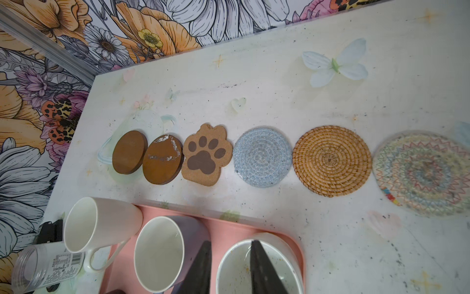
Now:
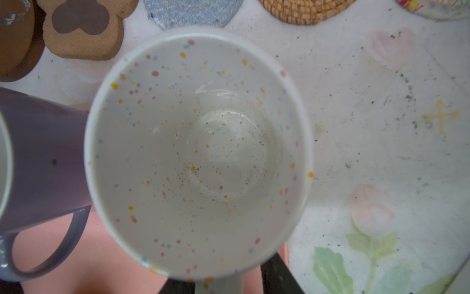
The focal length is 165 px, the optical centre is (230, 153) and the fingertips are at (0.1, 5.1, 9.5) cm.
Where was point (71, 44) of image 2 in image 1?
[194, 175]
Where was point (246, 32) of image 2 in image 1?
[288, 191]
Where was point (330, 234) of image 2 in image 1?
out of view
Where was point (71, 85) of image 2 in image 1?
[187, 194]
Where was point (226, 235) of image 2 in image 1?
out of view
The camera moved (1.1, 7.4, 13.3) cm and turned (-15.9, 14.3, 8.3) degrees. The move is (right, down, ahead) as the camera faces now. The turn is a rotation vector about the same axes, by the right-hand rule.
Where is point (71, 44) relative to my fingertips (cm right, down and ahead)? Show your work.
Match in image 1: (194, 175)
Lens distortion: small, but non-square pixels can throw off triangulation
Depth by eye ≈ 16.9 cm
Right of the camera ≈ -16.3 cm
Down from the camera ≈ -10.5 cm
Offset = (right, down, depth) - fingertips = (-16.3, -10.5, 16.9) - (0.1, 5.1, 9.5) = (-16.4, -15.6, 7.4) cm
Would the fingertips close on that exact spot? no
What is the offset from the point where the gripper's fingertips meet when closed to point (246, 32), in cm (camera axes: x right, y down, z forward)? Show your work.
Match in image 1: (288, 191)
Lens distortion: small, but non-square pixels can throw off triangulation
Depth by eye ≈ 15.2 cm
Right of the camera ≈ 1.5 cm
Down from the camera ≈ -10.4 cm
Offset = (right, down, depth) - fingertips = (1.5, -10.4, 15.2) - (0.1, 5.1, 9.5) = (1.4, -15.5, 5.7) cm
Would the fingertips close on that exact spot? no
